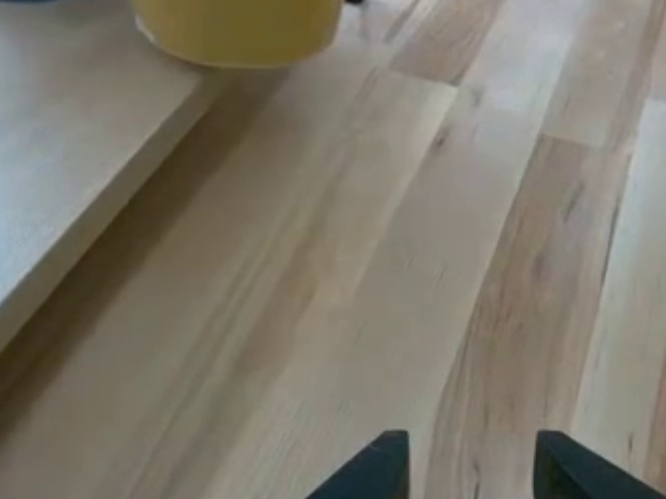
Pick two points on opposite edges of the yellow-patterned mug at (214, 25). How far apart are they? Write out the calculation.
Physical size ≈ 7.0 cm
Endpoints: (141, 25), (336, 25)
Size in pixels = 336 - 141 = 195 px
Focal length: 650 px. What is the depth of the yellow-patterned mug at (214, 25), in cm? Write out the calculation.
Depth = focal length × physical size / size in pixels = 650 × 7.0 / 195 = 23.3 cm
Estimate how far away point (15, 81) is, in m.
0.229
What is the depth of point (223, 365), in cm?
22.0
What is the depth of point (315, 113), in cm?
29.9
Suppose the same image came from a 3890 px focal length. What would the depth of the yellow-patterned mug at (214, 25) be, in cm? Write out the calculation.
Depth = focal length × physical size / size in pixels = 3890 × 7.0 / 195 = 139.6 cm
